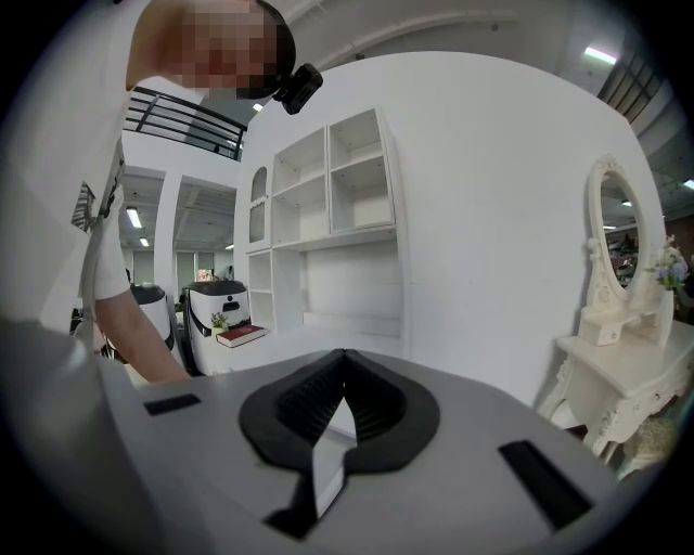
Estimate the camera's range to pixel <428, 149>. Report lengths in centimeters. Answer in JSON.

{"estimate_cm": 70.0}

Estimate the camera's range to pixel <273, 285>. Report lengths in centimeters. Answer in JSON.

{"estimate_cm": 89.5}

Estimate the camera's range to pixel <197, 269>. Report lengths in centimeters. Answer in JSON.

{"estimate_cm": 488.0}

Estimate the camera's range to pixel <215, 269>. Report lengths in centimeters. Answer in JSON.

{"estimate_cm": 519.9}

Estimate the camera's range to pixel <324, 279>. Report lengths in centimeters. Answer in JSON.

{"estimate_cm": 107.2}

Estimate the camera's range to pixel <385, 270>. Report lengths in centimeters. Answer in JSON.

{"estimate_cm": 86.5}

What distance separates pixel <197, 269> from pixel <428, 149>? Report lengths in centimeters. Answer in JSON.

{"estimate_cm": 730.4}

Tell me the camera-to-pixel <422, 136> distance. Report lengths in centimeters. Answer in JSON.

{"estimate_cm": 70.8}

